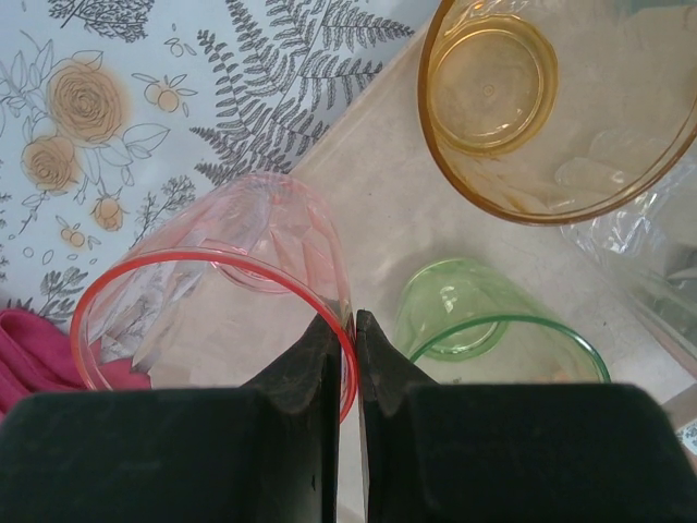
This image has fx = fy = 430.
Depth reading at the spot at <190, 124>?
217mm
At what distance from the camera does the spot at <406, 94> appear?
204mm
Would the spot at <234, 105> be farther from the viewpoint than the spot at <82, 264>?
no
